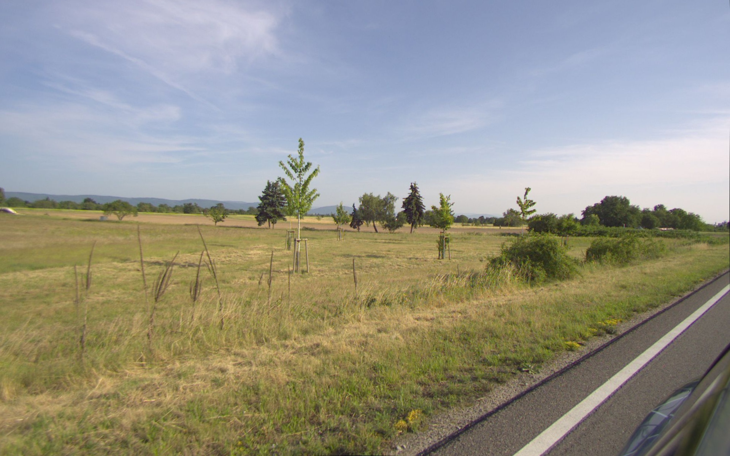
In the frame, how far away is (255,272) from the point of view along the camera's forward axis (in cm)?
1590

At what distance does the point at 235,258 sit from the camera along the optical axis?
2140cm

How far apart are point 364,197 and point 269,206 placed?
19.9m

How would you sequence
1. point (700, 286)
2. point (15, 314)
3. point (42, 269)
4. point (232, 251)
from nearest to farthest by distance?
point (15, 314), point (700, 286), point (42, 269), point (232, 251)

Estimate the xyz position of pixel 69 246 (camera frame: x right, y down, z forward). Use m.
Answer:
(-17.06, 1.30, 22.12)

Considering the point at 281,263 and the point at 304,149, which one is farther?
the point at 281,263

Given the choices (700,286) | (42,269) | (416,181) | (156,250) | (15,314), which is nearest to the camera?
(15,314)

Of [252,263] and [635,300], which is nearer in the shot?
[635,300]

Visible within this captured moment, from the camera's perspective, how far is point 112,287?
1178cm

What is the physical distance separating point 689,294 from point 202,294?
12399mm

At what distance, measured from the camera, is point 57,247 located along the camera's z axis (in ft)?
71.9

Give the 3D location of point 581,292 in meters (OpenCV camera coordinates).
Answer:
(5.10, 1.53, 8.68)

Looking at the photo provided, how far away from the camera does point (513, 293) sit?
11518 millimetres

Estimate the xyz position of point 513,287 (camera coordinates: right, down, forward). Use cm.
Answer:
(504, 201, 1236)

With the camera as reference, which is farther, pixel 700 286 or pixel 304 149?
pixel 304 149

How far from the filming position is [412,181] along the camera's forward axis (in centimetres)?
7193

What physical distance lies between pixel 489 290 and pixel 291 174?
9.36 metres

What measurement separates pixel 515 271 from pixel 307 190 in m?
9.09

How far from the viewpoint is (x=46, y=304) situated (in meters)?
9.74

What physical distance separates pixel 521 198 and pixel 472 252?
6537 millimetres

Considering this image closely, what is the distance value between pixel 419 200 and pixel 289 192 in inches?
2242

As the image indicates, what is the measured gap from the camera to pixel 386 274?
1638 centimetres

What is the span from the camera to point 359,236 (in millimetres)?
48582
